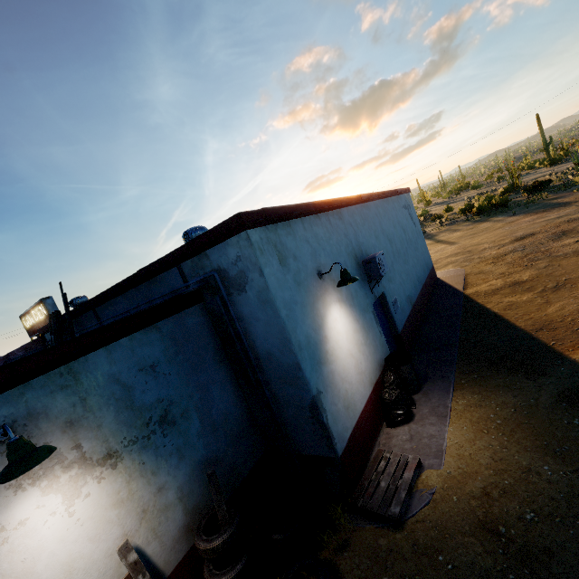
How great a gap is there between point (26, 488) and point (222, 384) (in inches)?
108

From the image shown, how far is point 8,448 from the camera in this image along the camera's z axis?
2678mm

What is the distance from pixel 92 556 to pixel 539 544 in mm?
5234

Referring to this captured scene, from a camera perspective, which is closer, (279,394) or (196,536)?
(196,536)

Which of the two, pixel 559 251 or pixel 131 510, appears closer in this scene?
pixel 131 510

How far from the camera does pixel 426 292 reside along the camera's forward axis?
12.8m

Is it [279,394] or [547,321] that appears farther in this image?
[547,321]

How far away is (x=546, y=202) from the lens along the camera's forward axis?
998 inches

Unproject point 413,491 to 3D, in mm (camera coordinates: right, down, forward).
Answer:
(1982, 3222, 4613)

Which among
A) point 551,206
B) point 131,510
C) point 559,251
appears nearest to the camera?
point 131,510

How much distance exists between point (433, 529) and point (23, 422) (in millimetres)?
5317

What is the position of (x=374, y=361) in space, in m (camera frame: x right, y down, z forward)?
(1.99, 1.69, 6.81)

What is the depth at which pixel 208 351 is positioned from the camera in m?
5.22

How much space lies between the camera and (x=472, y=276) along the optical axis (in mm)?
13812

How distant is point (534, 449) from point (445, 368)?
116 inches

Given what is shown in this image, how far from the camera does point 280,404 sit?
204 inches

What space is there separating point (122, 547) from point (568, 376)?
312 inches

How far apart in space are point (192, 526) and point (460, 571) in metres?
3.58

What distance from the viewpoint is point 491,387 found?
6.24m

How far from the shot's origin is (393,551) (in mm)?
3918

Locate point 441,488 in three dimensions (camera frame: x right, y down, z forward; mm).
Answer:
(2362, 3095, 4512)

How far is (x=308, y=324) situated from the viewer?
5.07 metres

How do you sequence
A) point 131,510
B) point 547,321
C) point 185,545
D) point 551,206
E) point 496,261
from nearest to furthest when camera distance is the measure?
point 131,510 < point 185,545 < point 547,321 < point 496,261 < point 551,206
